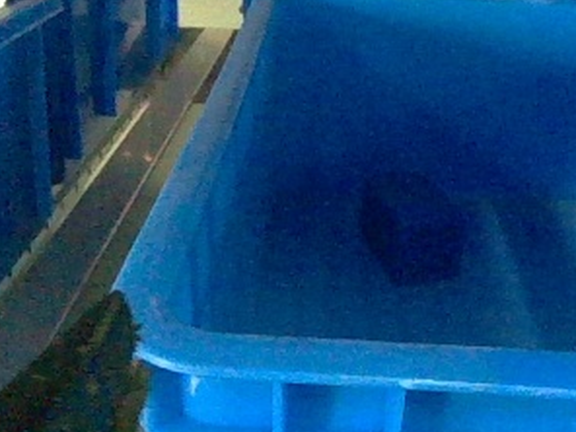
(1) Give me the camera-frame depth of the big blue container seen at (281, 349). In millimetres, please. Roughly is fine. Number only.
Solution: 175
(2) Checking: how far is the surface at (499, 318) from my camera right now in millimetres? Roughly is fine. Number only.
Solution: 474
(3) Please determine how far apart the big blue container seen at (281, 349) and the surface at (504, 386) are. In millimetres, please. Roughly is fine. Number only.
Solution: 48
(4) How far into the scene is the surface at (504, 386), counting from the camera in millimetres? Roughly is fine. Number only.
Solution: 165
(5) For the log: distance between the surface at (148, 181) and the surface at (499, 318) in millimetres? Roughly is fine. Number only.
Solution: 288
